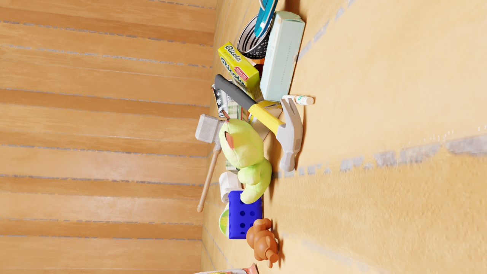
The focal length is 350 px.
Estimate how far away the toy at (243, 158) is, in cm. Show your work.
Edges: (225, 111), (258, 199)
Real size ≈ 21.6 cm
Size in pixels = √((258 - 225)² + (199 - 111)²) = 94 px
Distance from the camera = focal length · real size / size in pixels = 350 · 21.6 / 94 = 80.4 cm
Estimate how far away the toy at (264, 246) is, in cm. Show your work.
Edges: (256, 219), (270, 268)
Real size ≈ 10.8 cm
Size in pixels = √((270 - 256)² + (268 - 219)²) = 51 px
Distance from the camera = focal length · real size / size in pixels = 350 · 10.8 / 51 = 74.1 cm
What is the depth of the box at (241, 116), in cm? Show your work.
Edges: (239, 105), (228, 171)
Real size ≈ 19.1 cm
Size in pixels = √((239 - 228)² + (171 - 105)²) = 67 px
Distance from the camera = focal length · real size / size in pixels = 350 · 19.1 / 67 = 99.8 cm
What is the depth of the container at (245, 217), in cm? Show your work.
Edges: (242, 190), (242, 239)
Real size ≈ 12.5 cm
Size in pixels = 239 - 190 = 49 px
Distance from the camera = focal length · real size / size in pixels = 350 · 12.5 / 49 = 89.3 cm
